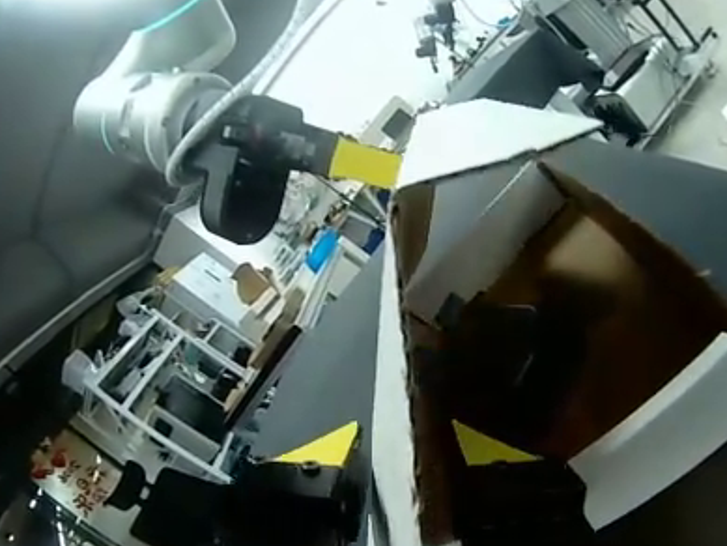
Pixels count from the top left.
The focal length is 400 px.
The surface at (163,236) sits 4413mm from the camera.
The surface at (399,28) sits 3977mm from the camera.
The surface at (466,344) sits 238mm from the camera.
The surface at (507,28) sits 3207mm from the camera.
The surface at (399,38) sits 4021mm from the camera.
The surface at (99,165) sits 3248mm from the camera.
